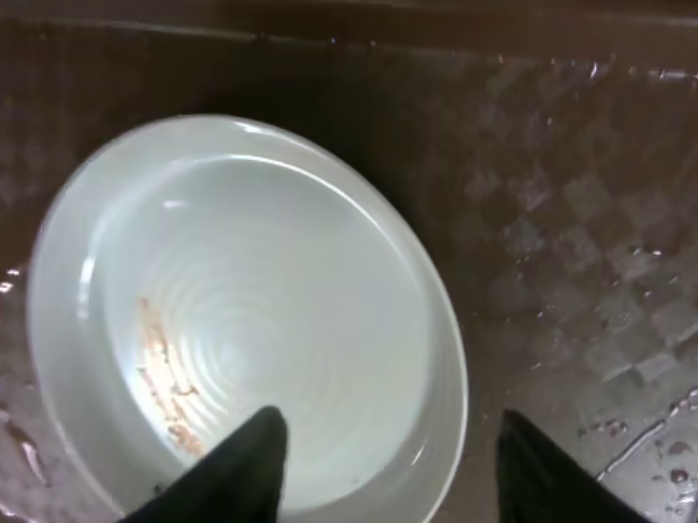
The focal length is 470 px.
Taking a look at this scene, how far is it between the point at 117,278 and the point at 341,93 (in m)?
0.137

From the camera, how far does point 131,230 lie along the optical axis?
219 millimetres

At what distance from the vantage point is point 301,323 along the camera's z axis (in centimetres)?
19.6

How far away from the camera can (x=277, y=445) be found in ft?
0.304

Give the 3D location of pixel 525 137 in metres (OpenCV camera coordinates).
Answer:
(0.059, -0.042, 0.153)

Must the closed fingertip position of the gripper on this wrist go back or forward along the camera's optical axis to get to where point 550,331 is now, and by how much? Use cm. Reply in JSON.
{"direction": "forward", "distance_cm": 6.7}

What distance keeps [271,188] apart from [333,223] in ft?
0.097

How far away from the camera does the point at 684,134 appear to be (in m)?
0.136

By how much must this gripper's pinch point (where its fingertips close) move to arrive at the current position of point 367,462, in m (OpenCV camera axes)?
(0.000, 0.049, 0.100)

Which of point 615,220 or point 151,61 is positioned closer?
point 615,220

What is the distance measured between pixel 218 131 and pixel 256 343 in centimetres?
8.9

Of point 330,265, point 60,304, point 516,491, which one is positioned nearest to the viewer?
point 516,491

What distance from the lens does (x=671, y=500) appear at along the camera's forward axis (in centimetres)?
15.6

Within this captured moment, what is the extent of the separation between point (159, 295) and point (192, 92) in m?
0.091

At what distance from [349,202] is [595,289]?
0.091m

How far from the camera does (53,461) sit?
0.267 metres

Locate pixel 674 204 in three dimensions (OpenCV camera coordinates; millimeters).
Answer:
(103, -18, 140)

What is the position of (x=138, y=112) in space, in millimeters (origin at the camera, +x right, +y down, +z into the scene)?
(-89, -64, 208)

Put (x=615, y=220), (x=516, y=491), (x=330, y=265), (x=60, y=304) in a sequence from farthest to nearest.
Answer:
(x=60, y=304), (x=330, y=265), (x=615, y=220), (x=516, y=491)

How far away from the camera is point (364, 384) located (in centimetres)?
18.9

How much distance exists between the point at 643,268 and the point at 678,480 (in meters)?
0.076

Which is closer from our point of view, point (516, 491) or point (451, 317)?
point (516, 491)

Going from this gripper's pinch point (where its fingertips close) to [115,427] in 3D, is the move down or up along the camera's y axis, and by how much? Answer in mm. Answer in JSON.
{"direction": "down", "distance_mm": 46}

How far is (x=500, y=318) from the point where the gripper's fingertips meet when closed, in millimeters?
88

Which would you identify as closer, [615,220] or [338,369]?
[615,220]

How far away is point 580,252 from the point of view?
0.153m

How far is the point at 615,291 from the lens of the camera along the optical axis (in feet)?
0.496
